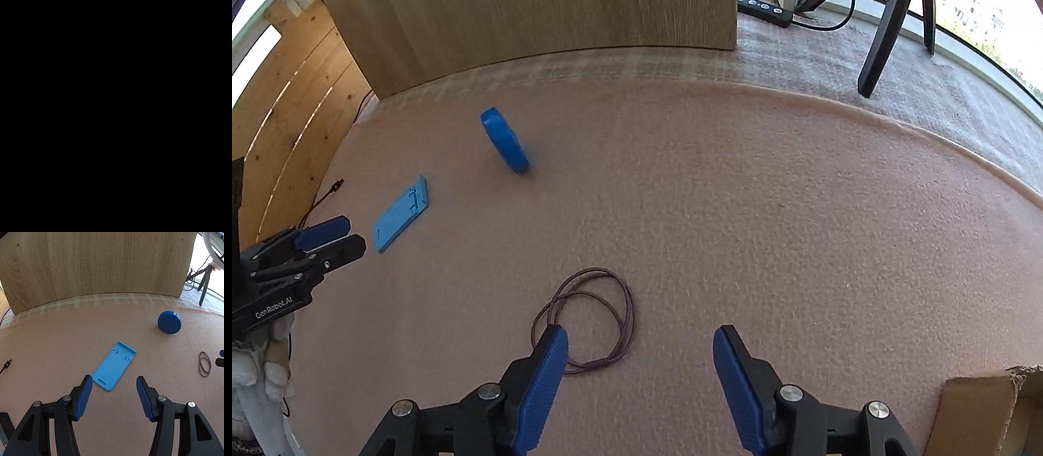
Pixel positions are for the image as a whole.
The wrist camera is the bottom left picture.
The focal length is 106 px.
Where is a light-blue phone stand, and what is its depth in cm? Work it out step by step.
Position in the image: (115, 367)
Endpoints: (99, 385), (127, 345)
Apparent span = sqrt((127 - 99)^2 + (385 - 345)^2) = 49 px
Physical span: about 7.9 cm
Depth = focal length * physical span / apparent span = 106 * 7.9 / 49 = 17.1 cm
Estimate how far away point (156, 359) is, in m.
0.18
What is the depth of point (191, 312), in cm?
25.5
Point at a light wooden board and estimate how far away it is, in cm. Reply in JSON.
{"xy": [93, 266], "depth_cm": 18.4}
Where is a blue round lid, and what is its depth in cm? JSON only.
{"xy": [169, 324], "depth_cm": 18.5}
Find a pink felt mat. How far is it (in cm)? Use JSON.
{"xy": [62, 339], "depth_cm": 18.4}
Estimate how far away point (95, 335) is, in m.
0.19
